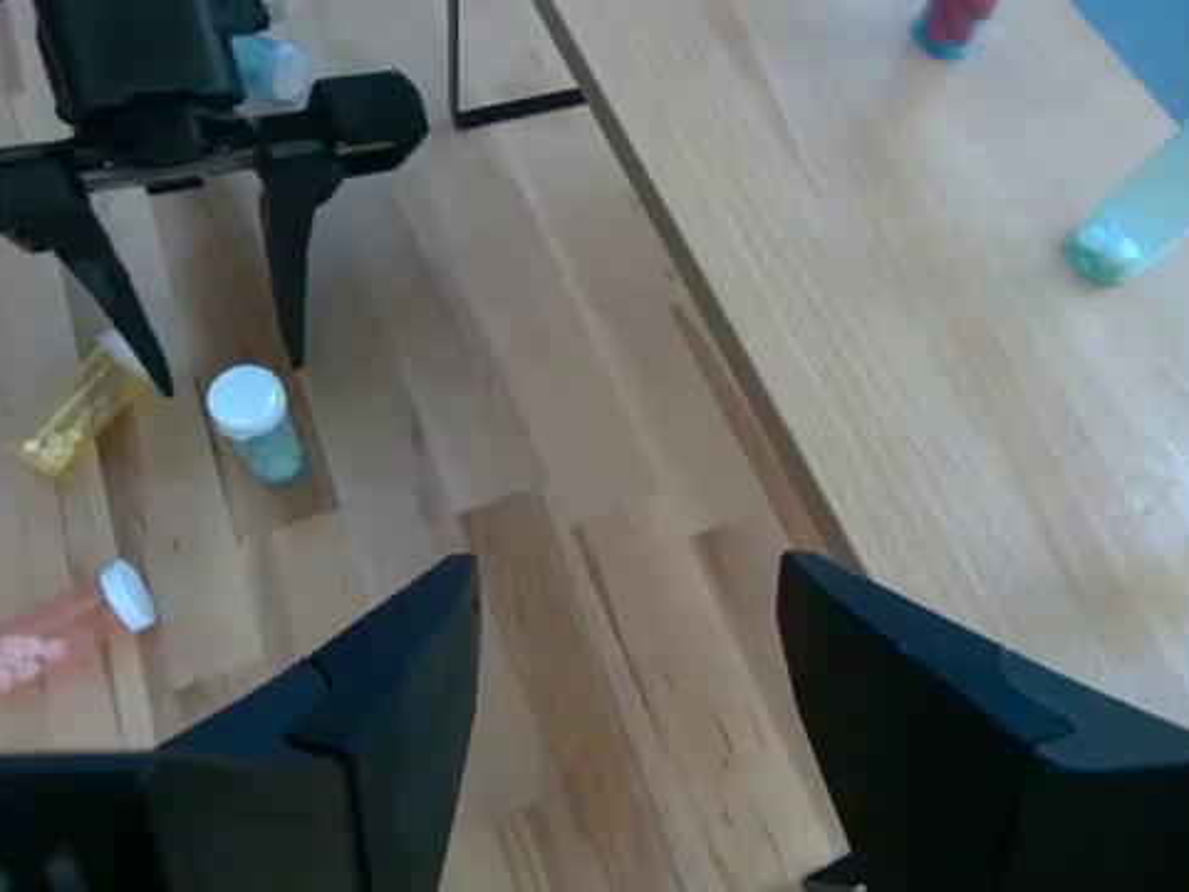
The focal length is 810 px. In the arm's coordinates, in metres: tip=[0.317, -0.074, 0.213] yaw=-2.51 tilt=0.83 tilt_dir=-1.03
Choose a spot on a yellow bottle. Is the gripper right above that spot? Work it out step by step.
Yellow bottle: pixel (82, 407)
Going straight down, the gripper lands at: (536, 752)
Offset right in the image ~ -0.194 m
Offset up in the image ~ 0.131 m
Image right, in the arm's axes = (cos(yaw), sin(yaw)) = (cos(-2.51), sin(-2.51)) = (-0.807, -0.590)
Image up, in the arm's axes = (-sin(yaw), cos(yaw)) = (0.590, -0.807)
Move = offset right * image right + offset up * image up = -0.194 * (-0.807, -0.590) + 0.131 * (0.590, -0.807) = (0.234, 0.009) m
New position = tip + move = (0.317, -0.074) + (0.234, 0.009) = (0.551, -0.065) m
Distance to move = sqrt(0.234**2 + 0.009**2) = 0.234 m
Lined up (within 0.02 m)? 0.234 >= 0.02, so no
